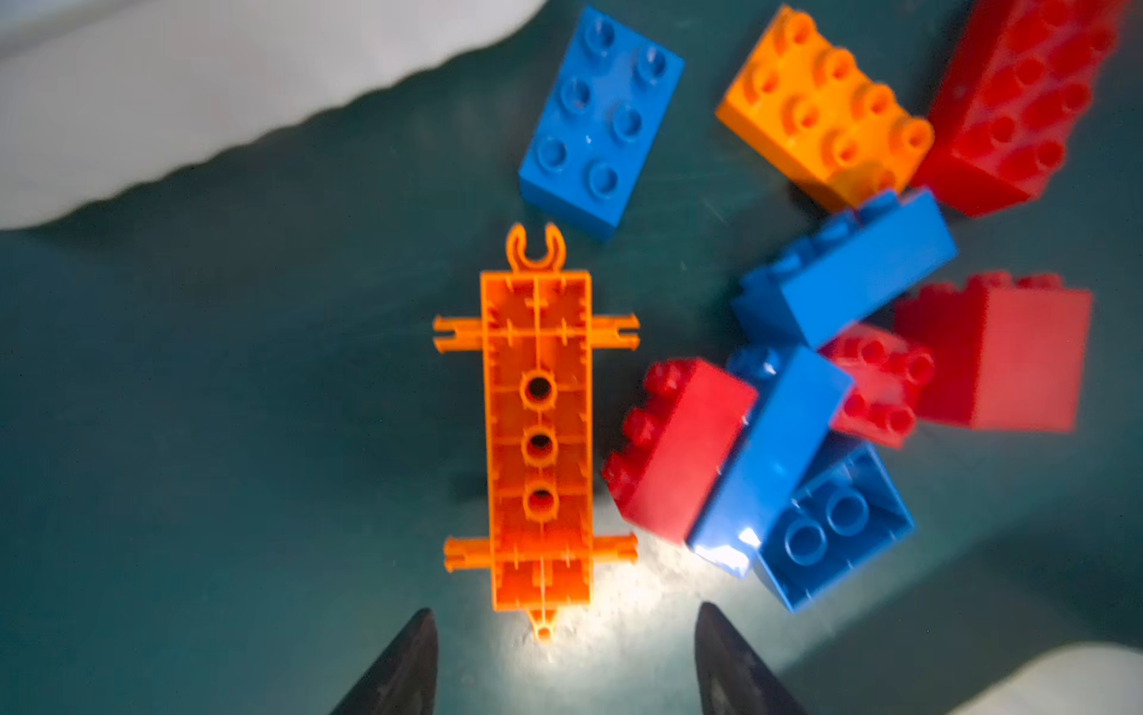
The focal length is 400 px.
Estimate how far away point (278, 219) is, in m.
0.131
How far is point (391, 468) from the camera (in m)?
0.141
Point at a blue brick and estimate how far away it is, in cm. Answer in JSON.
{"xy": [617, 78], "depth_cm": 11.8}
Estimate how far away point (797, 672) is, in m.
0.153
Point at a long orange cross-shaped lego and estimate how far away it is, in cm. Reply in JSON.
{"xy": [537, 331], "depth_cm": 11.7}
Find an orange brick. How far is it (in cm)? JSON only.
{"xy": [827, 123], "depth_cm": 12.5}
